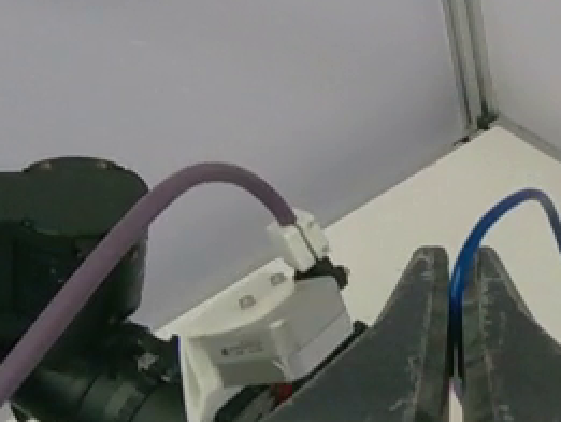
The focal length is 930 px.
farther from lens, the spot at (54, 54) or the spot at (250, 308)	The spot at (54, 54).
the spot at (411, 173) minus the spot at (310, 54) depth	0.139 m.
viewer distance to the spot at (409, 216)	0.924 m.
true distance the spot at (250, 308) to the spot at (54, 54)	0.501 m.
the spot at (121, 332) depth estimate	0.414 m.
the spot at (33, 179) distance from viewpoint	0.396 m.
